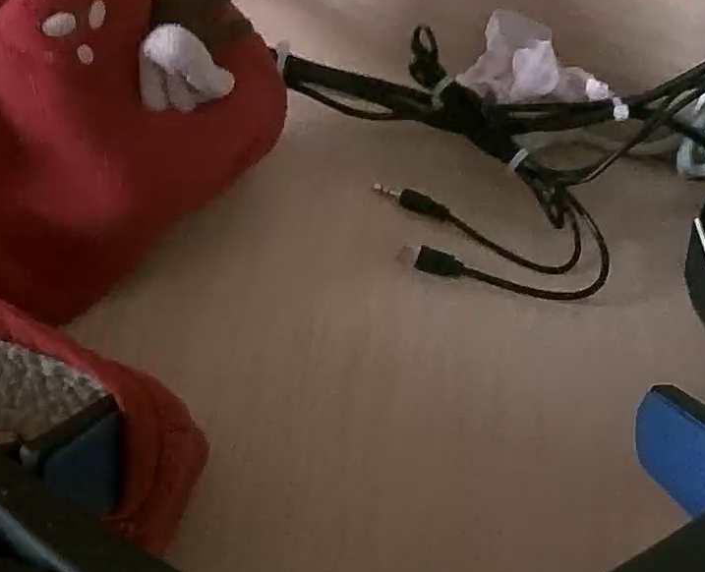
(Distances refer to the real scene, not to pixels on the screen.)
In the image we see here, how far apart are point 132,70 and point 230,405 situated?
0.372 ft

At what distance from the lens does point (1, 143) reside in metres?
0.22

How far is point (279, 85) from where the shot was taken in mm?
288

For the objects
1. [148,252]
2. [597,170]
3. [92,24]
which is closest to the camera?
[92,24]

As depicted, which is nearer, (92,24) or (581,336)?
(92,24)

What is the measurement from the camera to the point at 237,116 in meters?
0.27

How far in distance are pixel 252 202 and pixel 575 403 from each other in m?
0.15

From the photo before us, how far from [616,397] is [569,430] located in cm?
2.7

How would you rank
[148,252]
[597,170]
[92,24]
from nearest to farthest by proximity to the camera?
[92,24] < [148,252] < [597,170]

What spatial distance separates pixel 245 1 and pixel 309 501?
0.25 metres

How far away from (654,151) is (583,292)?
10.9 centimetres

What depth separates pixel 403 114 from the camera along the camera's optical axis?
0.34 meters

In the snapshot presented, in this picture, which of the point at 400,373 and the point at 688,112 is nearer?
the point at 400,373

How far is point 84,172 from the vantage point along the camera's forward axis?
226 mm

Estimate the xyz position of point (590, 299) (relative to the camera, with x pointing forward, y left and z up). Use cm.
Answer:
(29.3, -9.6, -0.7)

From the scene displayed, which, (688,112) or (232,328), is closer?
(232,328)

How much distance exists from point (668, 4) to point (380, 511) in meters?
0.27

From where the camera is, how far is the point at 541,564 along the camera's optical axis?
208mm

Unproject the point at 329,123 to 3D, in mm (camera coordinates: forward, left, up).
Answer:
(341, 11, 75)

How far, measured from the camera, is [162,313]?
0.820ft

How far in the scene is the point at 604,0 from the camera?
323 mm

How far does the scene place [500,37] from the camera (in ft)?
1.07

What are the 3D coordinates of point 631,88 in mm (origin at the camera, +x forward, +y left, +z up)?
(349, -141, 97)
